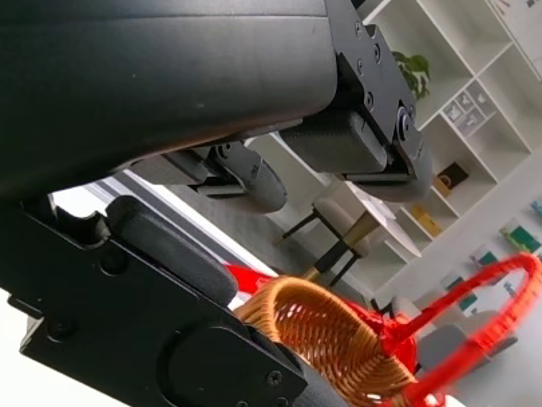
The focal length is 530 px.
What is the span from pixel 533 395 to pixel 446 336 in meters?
0.64

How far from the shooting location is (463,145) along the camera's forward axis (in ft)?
13.96

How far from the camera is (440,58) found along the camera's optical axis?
412.1 centimetres

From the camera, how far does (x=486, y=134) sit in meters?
4.26

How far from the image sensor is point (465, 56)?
13.016ft

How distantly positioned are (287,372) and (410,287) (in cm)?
426.2

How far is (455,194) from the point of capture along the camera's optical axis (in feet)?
14.38

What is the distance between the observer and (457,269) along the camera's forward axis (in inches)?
153.22

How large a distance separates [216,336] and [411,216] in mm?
4257

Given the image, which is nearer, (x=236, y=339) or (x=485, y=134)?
(x=236, y=339)

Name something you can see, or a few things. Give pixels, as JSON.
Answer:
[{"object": "basket", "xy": [329, 372]}]

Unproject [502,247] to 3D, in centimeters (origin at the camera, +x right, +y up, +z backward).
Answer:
(167.7, -31.3, -367.4)

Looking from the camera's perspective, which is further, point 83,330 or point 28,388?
point 28,388

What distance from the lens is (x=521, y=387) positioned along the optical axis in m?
2.92

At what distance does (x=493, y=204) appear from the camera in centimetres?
400.8

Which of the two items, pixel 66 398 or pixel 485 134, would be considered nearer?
pixel 66 398

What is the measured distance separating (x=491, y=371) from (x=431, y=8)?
2593 millimetres

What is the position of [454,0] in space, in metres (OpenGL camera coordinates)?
(1.345, 1.486, -3.861)
